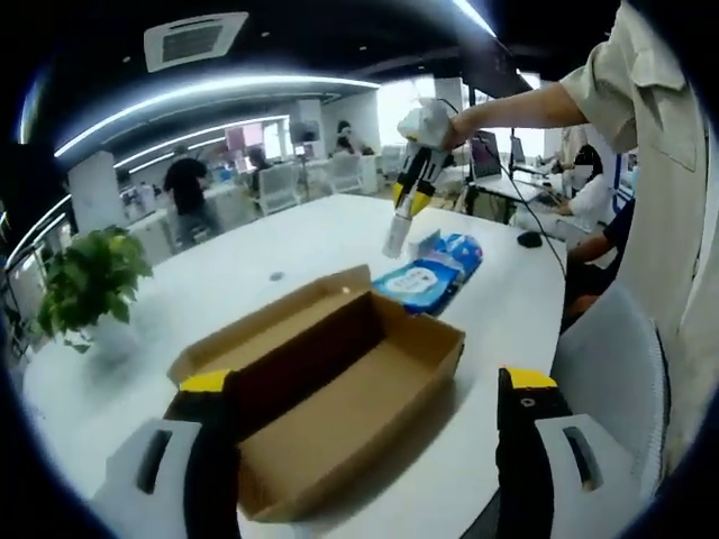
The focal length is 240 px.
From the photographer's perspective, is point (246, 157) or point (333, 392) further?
point (246, 157)

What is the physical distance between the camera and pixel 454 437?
0.704ft

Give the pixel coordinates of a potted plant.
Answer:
[90,281]

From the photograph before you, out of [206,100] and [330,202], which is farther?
[206,100]

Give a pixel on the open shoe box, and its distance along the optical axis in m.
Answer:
(326,393), 0.285 m

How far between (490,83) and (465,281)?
0.82 meters

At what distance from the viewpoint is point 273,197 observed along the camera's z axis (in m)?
2.48

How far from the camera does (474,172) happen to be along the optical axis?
85.6 centimetres

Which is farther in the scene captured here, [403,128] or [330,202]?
[330,202]

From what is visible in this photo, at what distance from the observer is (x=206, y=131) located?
395.3 cm

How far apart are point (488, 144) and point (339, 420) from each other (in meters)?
1.17

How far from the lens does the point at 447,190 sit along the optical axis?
2507mm

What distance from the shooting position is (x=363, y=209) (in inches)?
39.77

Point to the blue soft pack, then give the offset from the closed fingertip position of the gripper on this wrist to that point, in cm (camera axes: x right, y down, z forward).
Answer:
(429, 275), offset (12.4, -3.4, 33.4)

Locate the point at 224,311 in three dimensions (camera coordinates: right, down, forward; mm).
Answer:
(-321, 99, 452)

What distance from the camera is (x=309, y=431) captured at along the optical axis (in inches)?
9.21

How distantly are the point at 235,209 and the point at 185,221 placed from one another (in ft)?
2.36

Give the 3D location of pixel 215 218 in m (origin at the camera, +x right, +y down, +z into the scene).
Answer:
(-1.869, -0.597, 2.422)

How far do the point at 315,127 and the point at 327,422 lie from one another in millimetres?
4208

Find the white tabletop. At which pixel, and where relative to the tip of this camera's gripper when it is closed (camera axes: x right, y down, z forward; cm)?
(225, 281), offset (-39.1, -1.2, 44.4)

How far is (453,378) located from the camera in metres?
0.29
